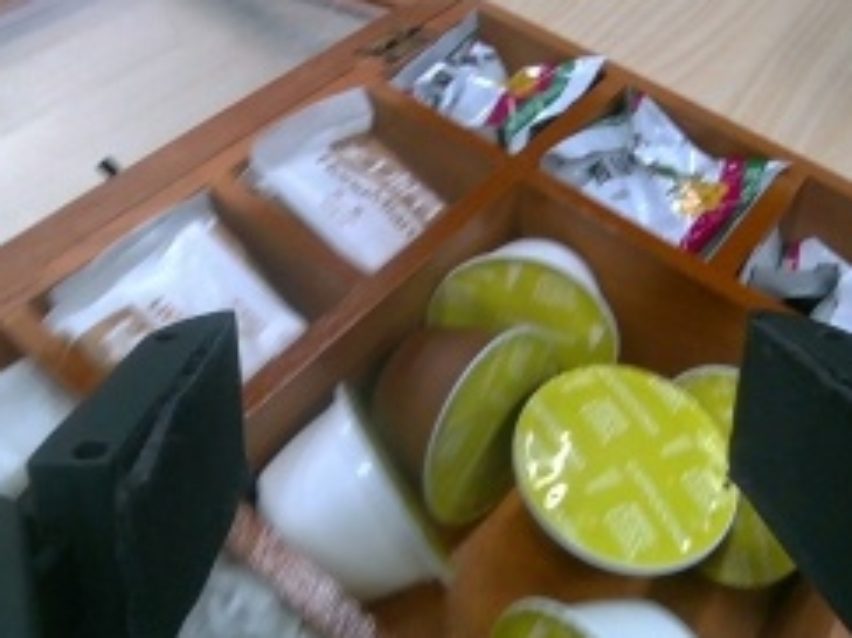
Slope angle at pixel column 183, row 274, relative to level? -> 20°.
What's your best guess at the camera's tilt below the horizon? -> 52°.
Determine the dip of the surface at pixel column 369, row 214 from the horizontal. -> 16°.
